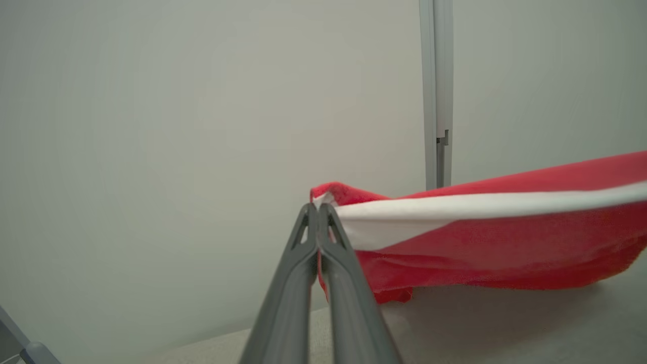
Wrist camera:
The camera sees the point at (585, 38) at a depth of 50.4 cm.
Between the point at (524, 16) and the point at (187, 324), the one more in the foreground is the point at (524, 16).
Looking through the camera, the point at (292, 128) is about 46.1 cm away.
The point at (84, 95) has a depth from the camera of 38.2 cm.
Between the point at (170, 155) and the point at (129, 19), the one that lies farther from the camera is the point at (170, 155).
